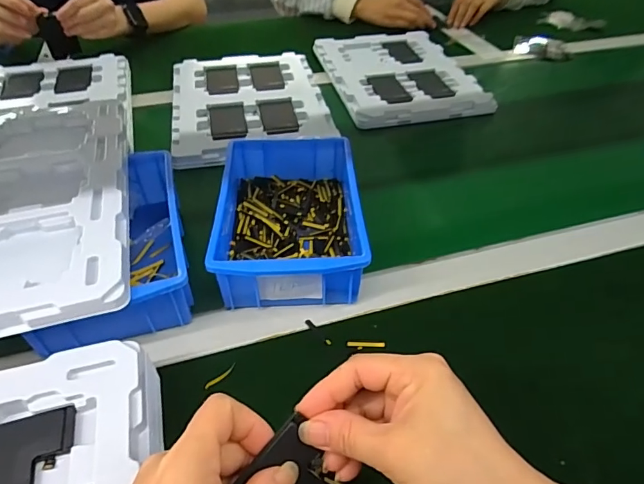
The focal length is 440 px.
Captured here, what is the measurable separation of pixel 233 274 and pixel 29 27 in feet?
2.023

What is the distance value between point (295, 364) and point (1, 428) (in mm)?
197

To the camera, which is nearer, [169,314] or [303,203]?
[169,314]

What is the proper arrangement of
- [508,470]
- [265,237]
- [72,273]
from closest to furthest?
1. [508,470]
2. [72,273]
3. [265,237]

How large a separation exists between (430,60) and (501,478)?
2.412 feet

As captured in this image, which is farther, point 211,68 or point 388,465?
point 211,68

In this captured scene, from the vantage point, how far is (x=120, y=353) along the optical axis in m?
0.305

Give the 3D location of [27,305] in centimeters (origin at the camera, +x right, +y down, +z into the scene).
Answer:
(-20.5, 4.4, 30.6)

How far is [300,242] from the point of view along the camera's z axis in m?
0.447

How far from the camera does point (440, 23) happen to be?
948mm

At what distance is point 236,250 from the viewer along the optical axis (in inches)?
16.99

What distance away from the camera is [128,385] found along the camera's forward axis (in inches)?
11.25

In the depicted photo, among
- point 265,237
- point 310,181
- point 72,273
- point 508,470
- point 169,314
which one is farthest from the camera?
point 310,181

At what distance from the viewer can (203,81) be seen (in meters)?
0.691

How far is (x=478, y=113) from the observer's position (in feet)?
2.200

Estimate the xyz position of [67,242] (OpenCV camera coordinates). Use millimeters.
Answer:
(-205, 0, 354)

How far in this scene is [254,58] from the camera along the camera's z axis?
2.490 feet

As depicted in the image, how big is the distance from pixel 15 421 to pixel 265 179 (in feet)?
1.061

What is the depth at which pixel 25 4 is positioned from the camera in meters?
0.664

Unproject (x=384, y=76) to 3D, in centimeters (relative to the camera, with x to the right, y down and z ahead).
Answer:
(10.3, -27.5, 73.0)

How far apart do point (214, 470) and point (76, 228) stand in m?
0.248

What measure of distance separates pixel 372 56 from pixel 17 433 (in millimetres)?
741

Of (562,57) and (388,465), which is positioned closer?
(388,465)
